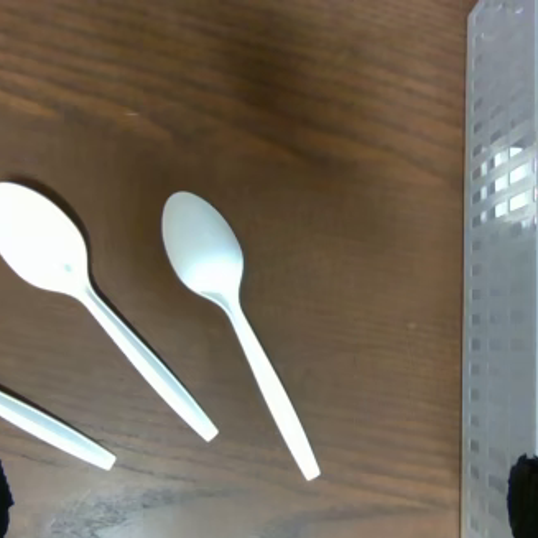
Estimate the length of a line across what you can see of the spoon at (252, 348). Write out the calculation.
Physical size ≈ 17.0 cm
Endpoints: (176, 195), (316, 476)
Apparent size = √((316 - 176)² + (476 - 195)²) = 314 px
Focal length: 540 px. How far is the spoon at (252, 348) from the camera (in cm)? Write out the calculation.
Distance = focal length · physical size / apparent size = 540 · 17.0 / 314 = 29.2 cm
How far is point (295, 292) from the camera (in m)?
0.296
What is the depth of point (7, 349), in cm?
27.5
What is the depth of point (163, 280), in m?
0.287
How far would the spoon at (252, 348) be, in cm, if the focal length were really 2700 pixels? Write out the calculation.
Distance = focal length · physical size / apparent size = 2700 · 17.0 / 314 = 146.2 cm
